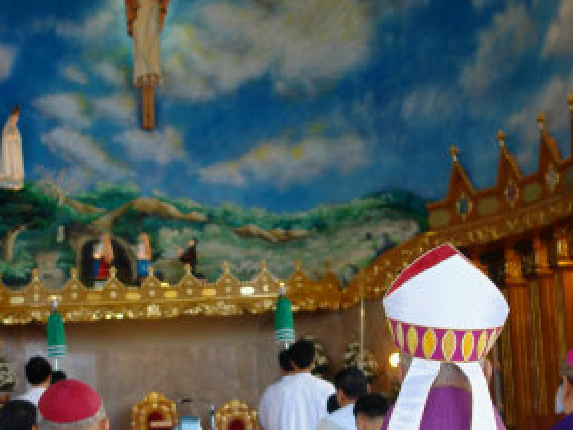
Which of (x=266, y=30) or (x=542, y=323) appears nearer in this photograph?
(x=542, y=323)

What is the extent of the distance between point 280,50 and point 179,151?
1757 millimetres

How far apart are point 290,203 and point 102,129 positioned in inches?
98.6

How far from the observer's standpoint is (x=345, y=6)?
16593 millimetres

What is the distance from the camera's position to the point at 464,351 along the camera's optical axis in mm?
3384

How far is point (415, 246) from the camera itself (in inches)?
601

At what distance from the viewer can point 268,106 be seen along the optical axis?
56.0 ft

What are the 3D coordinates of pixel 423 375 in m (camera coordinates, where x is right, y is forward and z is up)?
(0.34, 3.38, -0.40)

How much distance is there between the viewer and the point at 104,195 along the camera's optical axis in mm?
16936

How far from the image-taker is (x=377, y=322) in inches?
629

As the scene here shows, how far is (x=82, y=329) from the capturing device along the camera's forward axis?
16190mm

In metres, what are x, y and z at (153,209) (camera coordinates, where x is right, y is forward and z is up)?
(-1.64, 17.00, 0.07)

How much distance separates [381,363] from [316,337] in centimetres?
123

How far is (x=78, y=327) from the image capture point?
53.0ft

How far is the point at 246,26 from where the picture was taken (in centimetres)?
1703

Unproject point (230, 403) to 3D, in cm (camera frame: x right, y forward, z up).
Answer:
(-63, 1556, -215)

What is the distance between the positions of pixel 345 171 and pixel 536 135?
3.23 meters

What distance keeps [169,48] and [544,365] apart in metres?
6.25

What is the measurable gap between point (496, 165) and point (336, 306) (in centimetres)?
259
